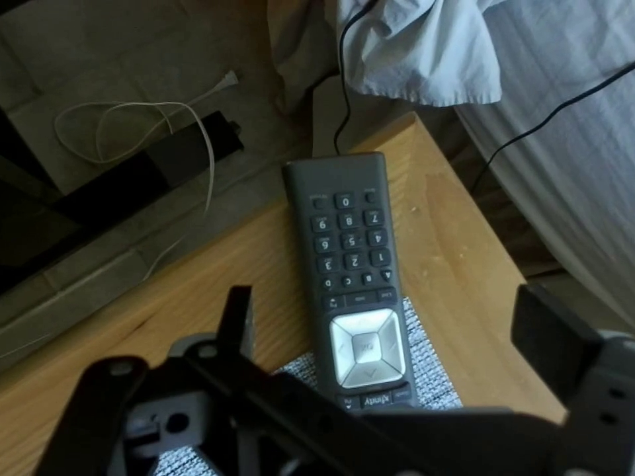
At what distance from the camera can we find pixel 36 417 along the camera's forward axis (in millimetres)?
219

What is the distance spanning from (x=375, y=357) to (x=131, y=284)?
0.705m

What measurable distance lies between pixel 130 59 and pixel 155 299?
2.559 ft

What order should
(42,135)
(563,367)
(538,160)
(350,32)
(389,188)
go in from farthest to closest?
1. (42,135)
2. (538,160)
3. (350,32)
4. (389,188)
5. (563,367)

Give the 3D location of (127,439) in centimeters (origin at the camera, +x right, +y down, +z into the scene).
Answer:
(-3.6, 3.8, 9.0)

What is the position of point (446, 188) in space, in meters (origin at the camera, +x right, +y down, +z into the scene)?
(0.073, -0.028, 0.279)

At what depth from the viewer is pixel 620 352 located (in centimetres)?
11.7

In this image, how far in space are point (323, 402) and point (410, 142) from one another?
0.212 meters

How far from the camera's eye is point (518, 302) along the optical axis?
0.161 m

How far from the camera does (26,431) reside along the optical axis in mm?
217

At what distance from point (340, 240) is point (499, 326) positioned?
112mm

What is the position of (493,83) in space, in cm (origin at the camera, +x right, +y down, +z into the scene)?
(17.6, -15.5, 49.7)

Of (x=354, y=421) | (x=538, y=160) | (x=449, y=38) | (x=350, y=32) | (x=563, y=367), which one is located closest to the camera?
(x=354, y=421)

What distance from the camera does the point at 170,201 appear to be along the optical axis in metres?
0.869

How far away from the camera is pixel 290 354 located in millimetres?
248

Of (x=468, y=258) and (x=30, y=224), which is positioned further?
(x=30, y=224)

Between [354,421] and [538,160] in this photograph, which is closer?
[354,421]

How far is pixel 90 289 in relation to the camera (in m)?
0.825

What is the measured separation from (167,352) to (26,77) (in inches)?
32.17

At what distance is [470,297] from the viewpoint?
27.5cm

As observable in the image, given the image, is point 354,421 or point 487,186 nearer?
point 354,421

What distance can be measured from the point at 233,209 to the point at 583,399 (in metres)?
0.830

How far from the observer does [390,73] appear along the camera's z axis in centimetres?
50.4
